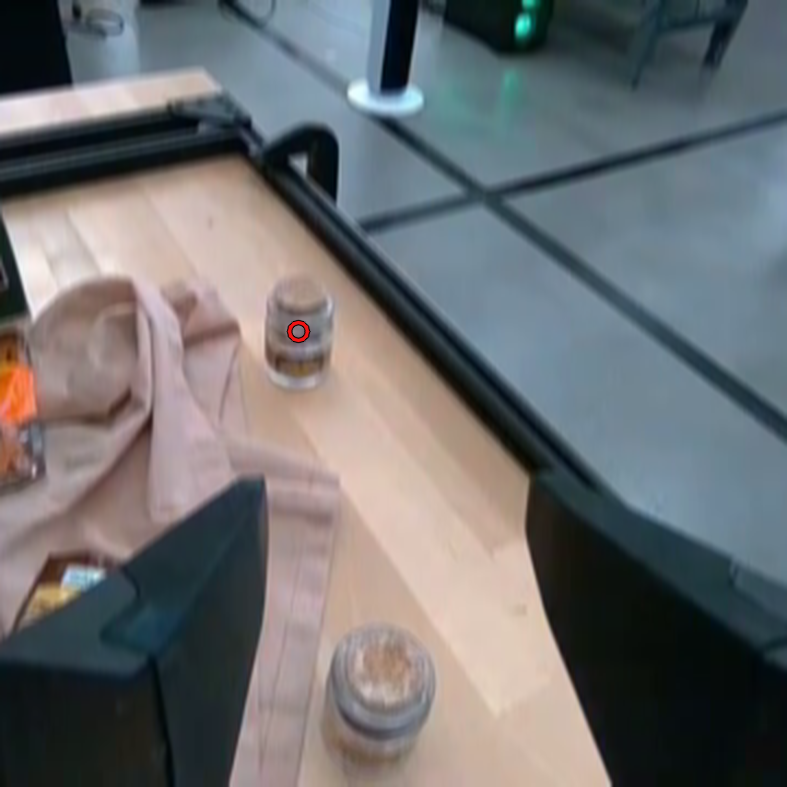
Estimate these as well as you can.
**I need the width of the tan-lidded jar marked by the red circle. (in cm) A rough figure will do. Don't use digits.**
four centimetres

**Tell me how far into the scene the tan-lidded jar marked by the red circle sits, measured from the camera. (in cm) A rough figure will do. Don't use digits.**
forty-two centimetres

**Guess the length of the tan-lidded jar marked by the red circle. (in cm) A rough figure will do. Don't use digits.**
seven centimetres

